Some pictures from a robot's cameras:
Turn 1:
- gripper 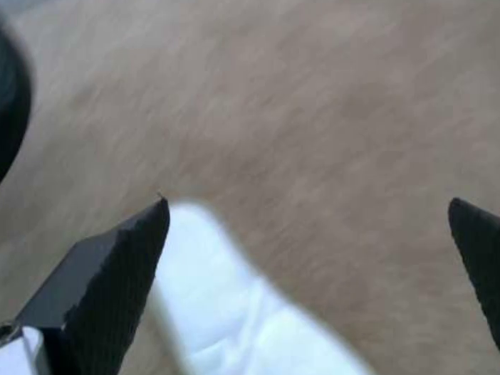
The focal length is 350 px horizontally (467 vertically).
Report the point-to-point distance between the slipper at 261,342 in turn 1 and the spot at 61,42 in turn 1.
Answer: 478 mm.
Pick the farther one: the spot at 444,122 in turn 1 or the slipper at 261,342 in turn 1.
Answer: The spot at 444,122 in turn 1.
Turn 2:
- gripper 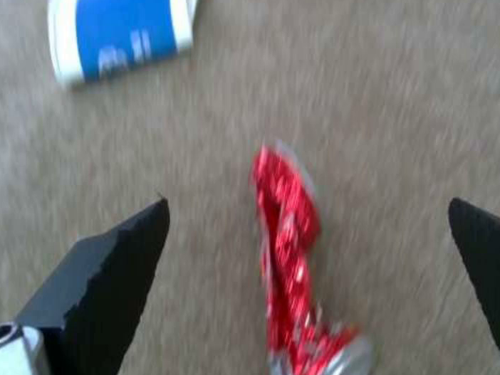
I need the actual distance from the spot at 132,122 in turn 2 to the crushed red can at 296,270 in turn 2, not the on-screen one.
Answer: 160 mm.
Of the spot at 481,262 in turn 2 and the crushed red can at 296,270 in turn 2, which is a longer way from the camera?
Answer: The crushed red can at 296,270 in turn 2.
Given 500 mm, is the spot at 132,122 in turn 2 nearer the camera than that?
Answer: Yes.
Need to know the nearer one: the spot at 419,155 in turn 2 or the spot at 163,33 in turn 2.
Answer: The spot at 419,155 in turn 2.
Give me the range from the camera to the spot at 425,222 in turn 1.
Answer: 308 mm.
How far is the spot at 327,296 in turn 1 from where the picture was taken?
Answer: 287 mm.
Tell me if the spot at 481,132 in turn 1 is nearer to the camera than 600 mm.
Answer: Yes.
